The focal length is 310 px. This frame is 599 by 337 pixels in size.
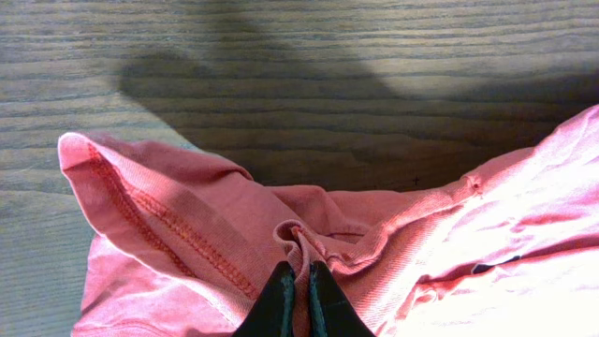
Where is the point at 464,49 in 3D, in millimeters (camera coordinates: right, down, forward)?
(119, -88, 220)

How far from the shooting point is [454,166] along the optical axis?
0.777 feet

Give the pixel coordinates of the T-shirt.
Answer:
(168,234)

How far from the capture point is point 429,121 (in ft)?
0.742

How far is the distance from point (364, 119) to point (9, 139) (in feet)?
0.745

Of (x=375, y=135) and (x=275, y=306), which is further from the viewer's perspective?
(x=375, y=135)

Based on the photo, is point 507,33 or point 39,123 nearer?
point 39,123

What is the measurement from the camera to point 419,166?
232 millimetres

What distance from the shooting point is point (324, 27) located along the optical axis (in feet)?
0.661

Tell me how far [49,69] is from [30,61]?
10 mm

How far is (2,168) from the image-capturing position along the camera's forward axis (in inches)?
7.36

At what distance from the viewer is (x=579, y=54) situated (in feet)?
0.773

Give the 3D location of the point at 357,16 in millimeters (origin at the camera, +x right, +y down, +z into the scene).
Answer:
(38, -103, 203)

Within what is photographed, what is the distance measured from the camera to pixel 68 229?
0.200 m

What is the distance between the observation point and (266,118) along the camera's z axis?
0.679ft

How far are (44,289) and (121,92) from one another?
0.145 metres

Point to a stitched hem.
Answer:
[140, 211]

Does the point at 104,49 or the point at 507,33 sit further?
the point at 507,33
